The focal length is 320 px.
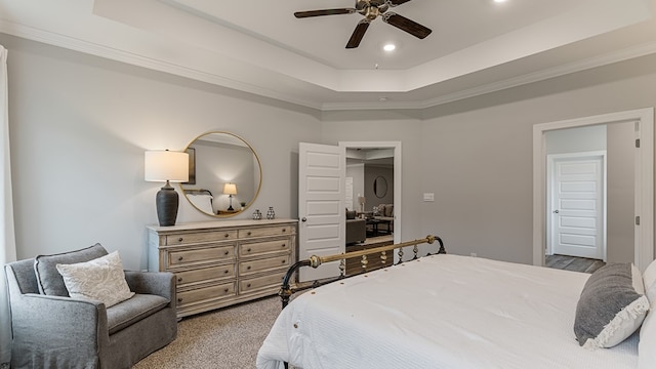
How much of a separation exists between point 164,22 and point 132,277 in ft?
7.34

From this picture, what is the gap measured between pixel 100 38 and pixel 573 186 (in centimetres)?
753

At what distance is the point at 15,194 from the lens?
2.57 meters

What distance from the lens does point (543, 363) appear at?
1065 mm

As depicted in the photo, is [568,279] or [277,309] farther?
[277,309]

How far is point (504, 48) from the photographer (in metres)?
3.35

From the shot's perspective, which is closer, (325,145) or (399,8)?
(399,8)

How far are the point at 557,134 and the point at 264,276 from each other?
602 cm

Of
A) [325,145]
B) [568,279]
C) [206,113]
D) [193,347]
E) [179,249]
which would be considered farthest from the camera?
[325,145]

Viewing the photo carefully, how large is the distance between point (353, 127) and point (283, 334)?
3608 mm

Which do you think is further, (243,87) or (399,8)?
(243,87)

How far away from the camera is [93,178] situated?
2.93 meters

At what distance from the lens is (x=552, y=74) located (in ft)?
11.6

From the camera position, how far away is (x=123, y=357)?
218cm

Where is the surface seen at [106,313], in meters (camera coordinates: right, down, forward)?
(-1.43, 0.83, 2.04)

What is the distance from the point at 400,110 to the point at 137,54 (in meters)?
3.43

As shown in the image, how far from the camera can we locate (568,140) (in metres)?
6.02

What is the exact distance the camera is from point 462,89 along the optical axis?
4258 mm

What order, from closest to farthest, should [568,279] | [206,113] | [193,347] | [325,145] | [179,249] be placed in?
1. [568,279]
2. [193,347]
3. [179,249]
4. [206,113]
5. [325,145]

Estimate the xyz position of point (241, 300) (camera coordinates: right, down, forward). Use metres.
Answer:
(-0.94, 1.26, 3.44)

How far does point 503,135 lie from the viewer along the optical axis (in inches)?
157

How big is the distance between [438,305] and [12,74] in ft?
11.8

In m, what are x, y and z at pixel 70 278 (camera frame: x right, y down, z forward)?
(-1.82, 0.66, 2.23)
